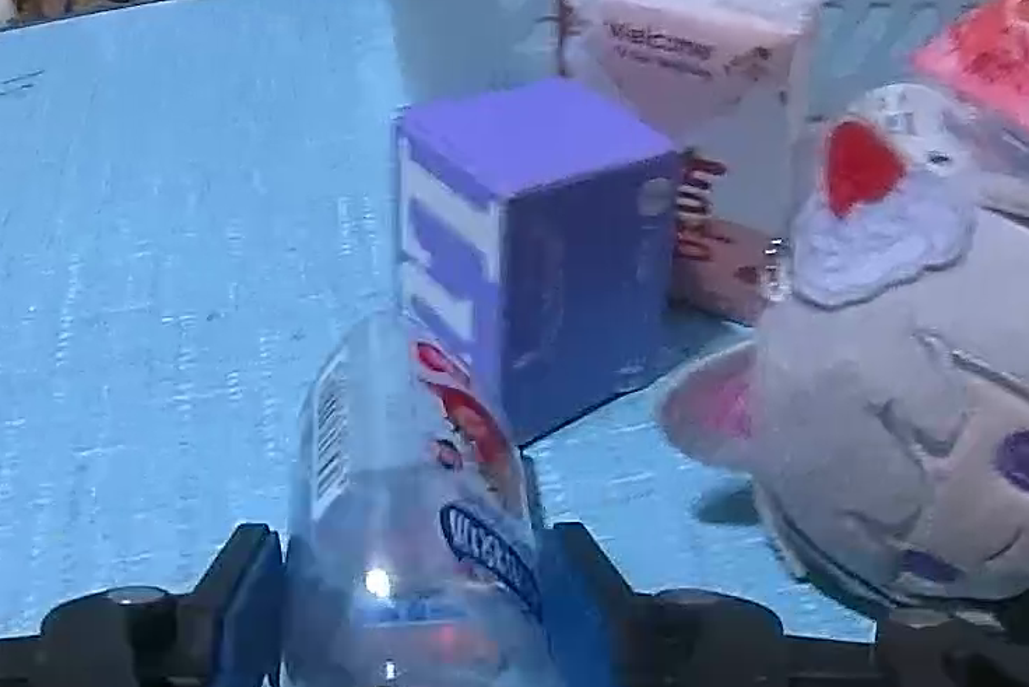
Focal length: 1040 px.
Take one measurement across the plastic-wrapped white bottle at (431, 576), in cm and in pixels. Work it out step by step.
Actual size ≈ 3.3 cm
Endpoints: (287, 597), (536, 561)
Size in the image = √((536 − 287)² + (597 − 561)²) = 252 px
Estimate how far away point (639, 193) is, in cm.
17.5
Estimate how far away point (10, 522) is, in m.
0.187
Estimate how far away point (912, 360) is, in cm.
12.4
